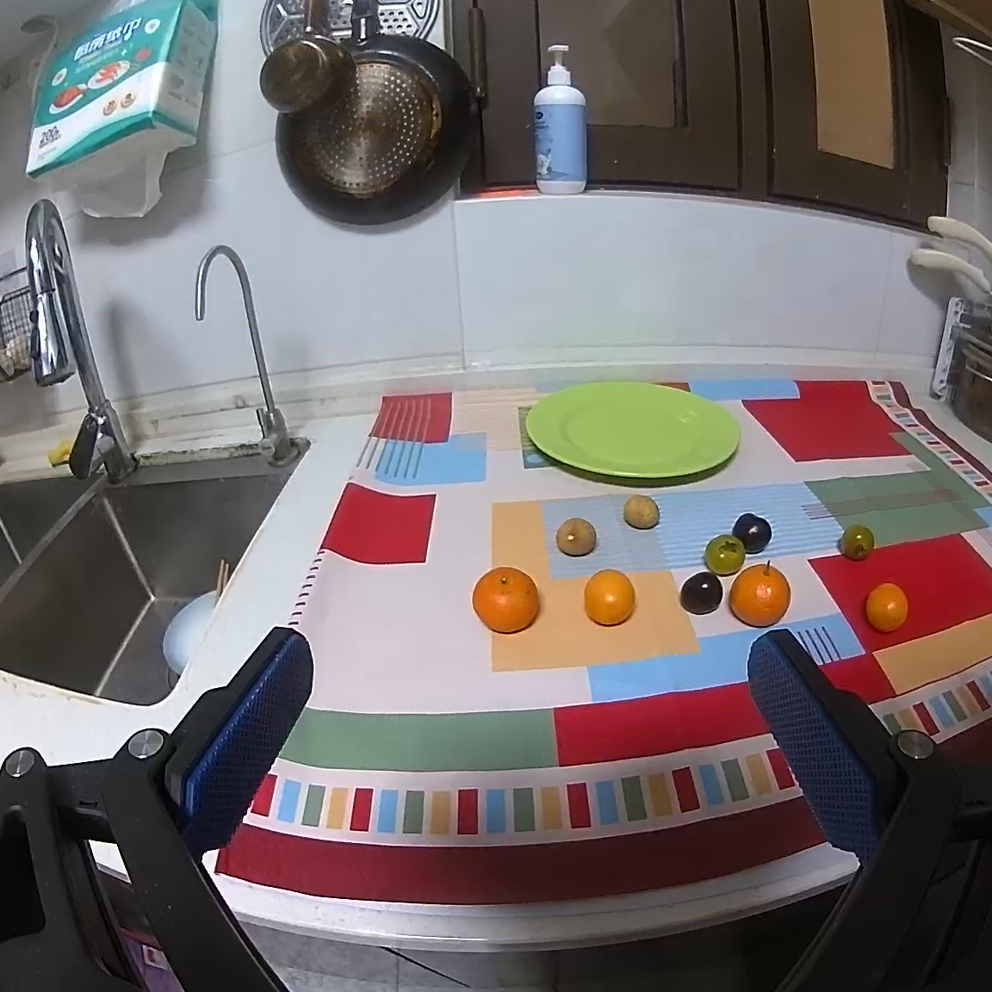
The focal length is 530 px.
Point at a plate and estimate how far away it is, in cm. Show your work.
Position in the image: (648, 431)
Edge pixels: (526, 426), (740, 434)
Size in pixels = sqrt((740 - 526)^2 + (434 - 426)^2) = 214 px
True size ≈ 21.8 cm
Depth = focal length * true size / size in pixels = 530 * 21.8 / 214 = 54.0 cm
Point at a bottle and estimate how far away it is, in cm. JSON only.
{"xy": [562, 136], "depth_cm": 49.4}
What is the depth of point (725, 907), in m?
0.163
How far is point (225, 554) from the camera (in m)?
0.593
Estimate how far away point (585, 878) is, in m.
0.184
